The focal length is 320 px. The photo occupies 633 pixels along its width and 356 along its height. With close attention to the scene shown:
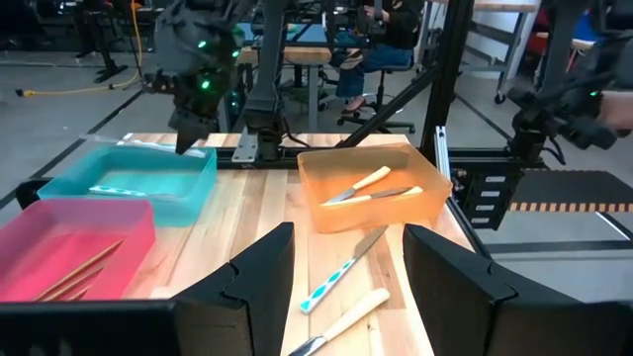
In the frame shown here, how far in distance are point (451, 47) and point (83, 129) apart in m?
3.212

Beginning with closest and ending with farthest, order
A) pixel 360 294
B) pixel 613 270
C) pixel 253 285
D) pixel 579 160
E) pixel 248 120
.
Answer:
pixel 253 285 → pixel 360 294 → pixel 248 120 → pixel 613 270 → pixel 579 160

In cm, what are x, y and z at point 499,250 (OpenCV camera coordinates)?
(99.8, 38.6, 176.2)

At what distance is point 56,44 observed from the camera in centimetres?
441.1

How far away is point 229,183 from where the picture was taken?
0.676m

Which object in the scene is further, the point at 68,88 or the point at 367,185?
the point at 68,88

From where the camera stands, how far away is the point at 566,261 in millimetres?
1711

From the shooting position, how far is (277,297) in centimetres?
8.0

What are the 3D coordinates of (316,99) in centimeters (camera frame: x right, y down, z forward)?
(-2.5, -52.7, 206.9)

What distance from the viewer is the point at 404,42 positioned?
7.523 ft

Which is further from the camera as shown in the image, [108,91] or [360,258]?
[108,91]

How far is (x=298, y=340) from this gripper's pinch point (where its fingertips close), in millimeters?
336

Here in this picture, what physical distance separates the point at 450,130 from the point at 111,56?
14.743 feet

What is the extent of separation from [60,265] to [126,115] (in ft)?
10.103

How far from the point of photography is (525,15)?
10.786ft

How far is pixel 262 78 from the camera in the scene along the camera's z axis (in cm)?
65.6

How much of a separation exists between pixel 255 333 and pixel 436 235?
5.8 centimetres

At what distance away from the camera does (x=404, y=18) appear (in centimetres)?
214.5

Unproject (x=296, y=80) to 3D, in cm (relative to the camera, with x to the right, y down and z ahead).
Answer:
(-24.5, -104.2, 332.0)

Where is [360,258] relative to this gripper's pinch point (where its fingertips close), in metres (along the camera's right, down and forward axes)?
(0.055, 0.104, 0.400)

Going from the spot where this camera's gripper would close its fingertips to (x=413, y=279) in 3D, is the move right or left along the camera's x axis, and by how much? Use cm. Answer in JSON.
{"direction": "right", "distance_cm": 1.8}

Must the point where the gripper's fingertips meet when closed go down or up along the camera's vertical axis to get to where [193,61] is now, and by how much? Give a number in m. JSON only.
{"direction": "up", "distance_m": 0.171}

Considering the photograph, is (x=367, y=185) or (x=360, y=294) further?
(x=367, y=185)

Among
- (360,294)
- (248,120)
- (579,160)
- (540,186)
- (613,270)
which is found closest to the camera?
(360,294)

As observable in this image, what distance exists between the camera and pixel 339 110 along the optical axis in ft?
10.281

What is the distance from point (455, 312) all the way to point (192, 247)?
51.1 cm

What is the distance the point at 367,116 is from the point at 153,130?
1895mm
